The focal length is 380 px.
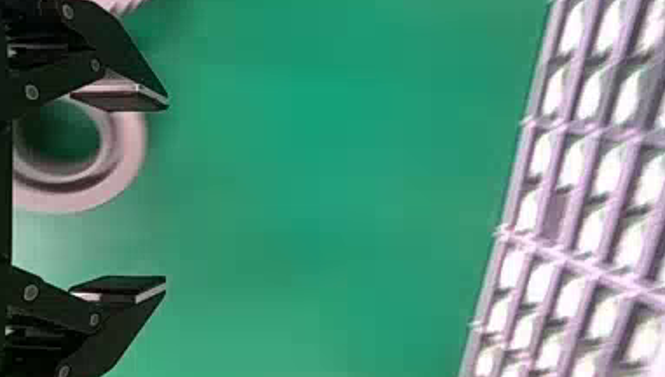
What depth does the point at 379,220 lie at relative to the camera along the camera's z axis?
1.483ft

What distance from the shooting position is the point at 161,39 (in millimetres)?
291

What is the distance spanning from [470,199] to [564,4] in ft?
0.900

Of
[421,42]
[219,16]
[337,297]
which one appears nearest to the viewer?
[219,16]

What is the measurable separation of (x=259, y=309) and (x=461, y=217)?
29.9 centimetres

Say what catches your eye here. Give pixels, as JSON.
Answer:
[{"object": "grooved ring", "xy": [126, 168]}]

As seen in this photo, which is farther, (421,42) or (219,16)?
(421,42)

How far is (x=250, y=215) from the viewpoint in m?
0.369

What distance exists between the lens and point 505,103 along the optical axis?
50.4cm

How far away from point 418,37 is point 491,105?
15.2cm

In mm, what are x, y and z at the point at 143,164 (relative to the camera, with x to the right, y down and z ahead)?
(-157, -20, 310)

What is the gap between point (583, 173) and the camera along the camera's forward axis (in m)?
0.469

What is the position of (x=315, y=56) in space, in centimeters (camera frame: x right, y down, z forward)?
(-1.7, -12.4, 35.6)

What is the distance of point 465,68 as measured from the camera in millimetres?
452

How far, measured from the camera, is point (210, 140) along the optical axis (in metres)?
0.330

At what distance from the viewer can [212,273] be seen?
36.6cm

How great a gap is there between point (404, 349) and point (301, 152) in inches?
13.67

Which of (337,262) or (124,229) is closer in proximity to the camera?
(124,229)
